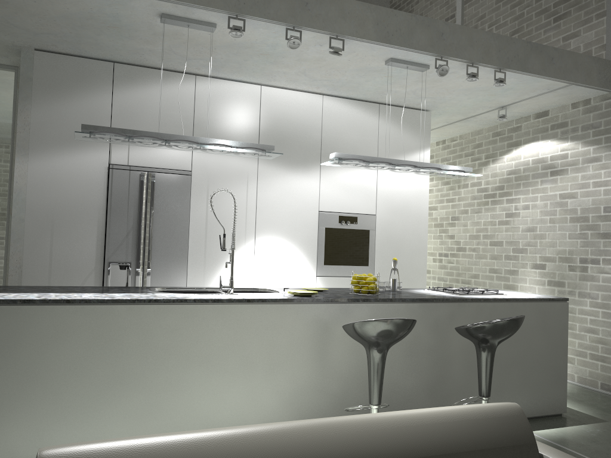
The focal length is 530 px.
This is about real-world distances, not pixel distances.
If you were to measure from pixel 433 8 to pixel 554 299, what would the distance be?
18.1ft

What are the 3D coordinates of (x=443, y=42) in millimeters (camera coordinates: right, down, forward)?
(1179, -1591, 4515)

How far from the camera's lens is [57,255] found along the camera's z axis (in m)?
4.72

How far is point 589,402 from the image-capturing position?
486 centimetres

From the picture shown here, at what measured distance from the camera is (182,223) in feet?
16.7

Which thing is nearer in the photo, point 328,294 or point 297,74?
point 328,294

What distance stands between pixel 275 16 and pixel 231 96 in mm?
1514

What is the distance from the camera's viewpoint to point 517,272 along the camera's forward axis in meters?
6.35

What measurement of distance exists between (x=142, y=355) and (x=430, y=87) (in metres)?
3.85

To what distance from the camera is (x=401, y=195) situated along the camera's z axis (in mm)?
6077

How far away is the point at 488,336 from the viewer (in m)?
3.39

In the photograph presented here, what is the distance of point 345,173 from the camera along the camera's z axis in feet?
19.1

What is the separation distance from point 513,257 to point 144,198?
4.34m

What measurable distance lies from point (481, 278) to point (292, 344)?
4.16 metres

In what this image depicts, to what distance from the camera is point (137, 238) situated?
16.2 ft

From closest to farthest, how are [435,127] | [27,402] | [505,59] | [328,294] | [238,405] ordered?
1. [27,402]
2. [238,405]
3. [328,294]
4. [505,59]
5. [435,127]

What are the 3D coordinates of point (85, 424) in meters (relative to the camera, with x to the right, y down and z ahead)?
(-1.26, 1.12, 3.04)

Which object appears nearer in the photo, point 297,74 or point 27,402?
point 27,402

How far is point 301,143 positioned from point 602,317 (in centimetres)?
351

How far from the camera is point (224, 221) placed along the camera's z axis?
529 centimetres

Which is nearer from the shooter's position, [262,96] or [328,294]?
[328,294]

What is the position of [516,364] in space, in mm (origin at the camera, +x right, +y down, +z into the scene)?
(1688, 1081, 4234)

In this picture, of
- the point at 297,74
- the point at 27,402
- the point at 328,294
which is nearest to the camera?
the point at 27,402
